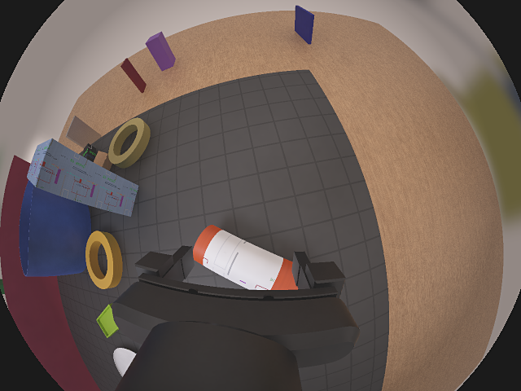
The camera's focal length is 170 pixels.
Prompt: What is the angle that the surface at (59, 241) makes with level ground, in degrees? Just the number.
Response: 87

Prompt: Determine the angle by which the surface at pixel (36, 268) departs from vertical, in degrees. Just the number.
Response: 1

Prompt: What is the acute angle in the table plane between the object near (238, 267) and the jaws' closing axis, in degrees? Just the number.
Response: 23

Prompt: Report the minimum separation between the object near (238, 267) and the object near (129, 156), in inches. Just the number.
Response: 8.8

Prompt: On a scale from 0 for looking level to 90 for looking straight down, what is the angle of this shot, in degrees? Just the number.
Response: 75

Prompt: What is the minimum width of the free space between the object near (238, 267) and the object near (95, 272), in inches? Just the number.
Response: 7.0

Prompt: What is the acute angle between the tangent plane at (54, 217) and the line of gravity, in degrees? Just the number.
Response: 2

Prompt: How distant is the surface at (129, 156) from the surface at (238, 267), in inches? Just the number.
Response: 11.3

